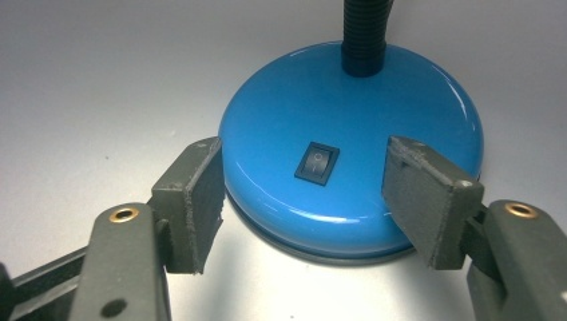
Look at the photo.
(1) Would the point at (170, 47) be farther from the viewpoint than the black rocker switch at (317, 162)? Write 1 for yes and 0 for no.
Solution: 1
